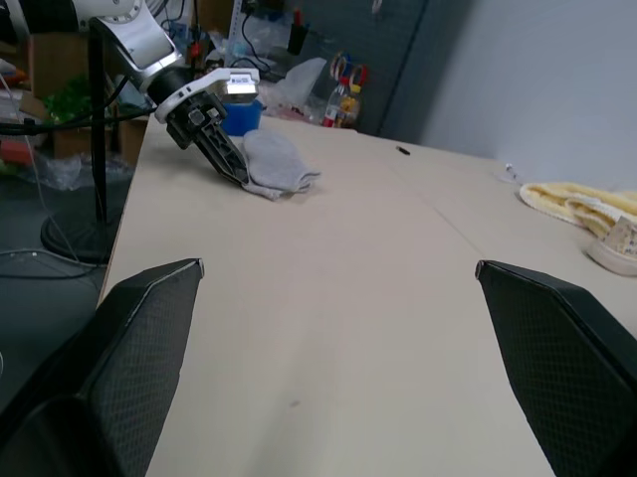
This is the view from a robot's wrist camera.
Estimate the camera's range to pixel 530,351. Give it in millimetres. About 79 millimetres
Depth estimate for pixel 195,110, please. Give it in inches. About 15.7 inches
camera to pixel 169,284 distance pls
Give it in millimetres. About 82 millimetres
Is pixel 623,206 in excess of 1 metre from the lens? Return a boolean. False
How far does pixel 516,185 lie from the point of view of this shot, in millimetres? About 790 millimetres
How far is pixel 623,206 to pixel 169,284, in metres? About 0.774 metres
